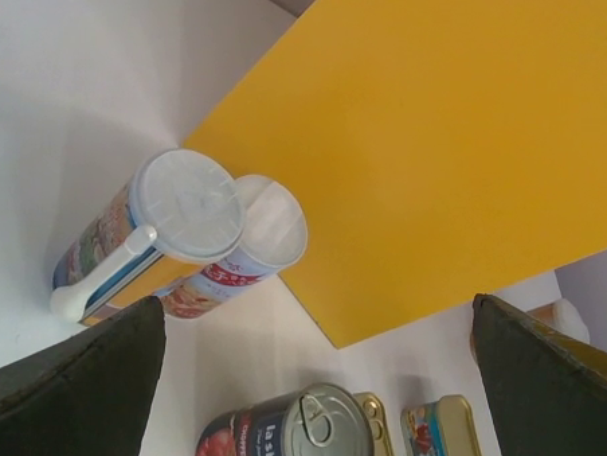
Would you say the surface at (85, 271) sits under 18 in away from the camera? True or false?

True

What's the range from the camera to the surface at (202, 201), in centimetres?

28.5 cm

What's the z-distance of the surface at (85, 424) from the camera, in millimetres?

102 mm

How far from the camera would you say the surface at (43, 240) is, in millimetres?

367 mm

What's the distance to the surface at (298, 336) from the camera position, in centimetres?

47.9 cm

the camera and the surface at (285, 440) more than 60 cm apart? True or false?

False

